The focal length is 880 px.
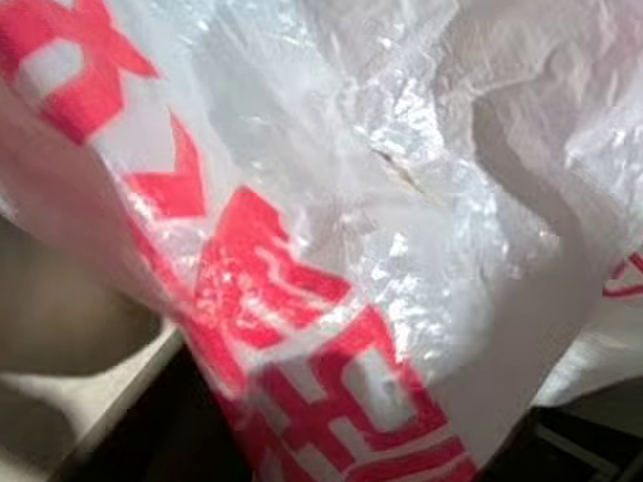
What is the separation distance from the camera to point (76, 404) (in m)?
0.46

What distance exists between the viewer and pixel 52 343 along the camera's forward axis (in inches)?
17.46

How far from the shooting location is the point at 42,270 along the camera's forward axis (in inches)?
17.05

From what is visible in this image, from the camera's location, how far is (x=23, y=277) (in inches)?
16.89

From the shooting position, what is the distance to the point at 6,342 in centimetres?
43.1

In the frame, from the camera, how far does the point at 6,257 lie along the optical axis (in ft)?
1.39
